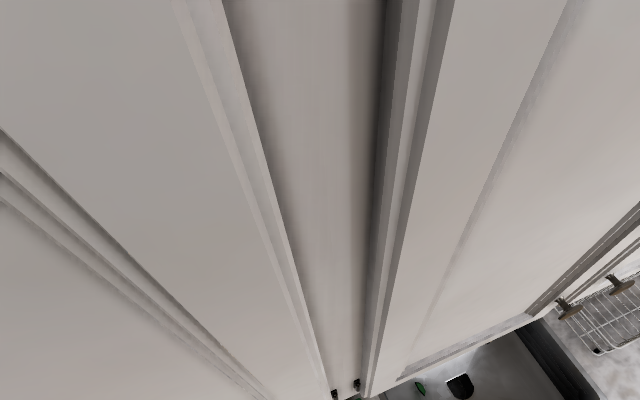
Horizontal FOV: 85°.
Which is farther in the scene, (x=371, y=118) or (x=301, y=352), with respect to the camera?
(x=301, y=352)

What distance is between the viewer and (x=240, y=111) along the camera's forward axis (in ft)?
0.339

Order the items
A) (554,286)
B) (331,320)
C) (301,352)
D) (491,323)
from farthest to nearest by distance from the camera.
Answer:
(491,323), (554,286), (331,320), (301,352)

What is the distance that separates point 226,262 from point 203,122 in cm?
7.1

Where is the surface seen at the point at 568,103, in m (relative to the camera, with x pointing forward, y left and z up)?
(0.177, -0.125, 0.049)

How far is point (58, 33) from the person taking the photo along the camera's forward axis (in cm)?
6.9

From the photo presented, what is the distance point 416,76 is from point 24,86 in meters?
0.106

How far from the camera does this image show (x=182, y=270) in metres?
0.141

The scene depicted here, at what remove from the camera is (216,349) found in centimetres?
22.0

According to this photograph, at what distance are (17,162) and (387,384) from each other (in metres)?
0.594

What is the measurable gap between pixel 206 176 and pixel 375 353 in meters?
0.343

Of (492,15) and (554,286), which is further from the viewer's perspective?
(554,286)

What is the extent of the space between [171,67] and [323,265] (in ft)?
0.538

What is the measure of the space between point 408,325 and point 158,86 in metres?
0.319

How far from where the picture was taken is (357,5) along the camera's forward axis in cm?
10.8

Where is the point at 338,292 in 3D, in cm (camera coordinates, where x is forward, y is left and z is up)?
(26.6, -1.4, -7.0)

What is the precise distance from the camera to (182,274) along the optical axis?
5.63 inches

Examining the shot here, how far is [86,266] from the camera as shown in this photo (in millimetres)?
134

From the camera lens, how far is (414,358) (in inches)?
21.51

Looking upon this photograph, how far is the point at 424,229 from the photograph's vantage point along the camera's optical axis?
7.73 inches

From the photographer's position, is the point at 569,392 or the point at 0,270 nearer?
the point at 0,270

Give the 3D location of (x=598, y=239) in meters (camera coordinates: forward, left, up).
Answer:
(0.420, -0.332, -0.047)

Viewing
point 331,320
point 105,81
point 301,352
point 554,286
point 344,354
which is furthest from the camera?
point 554,286
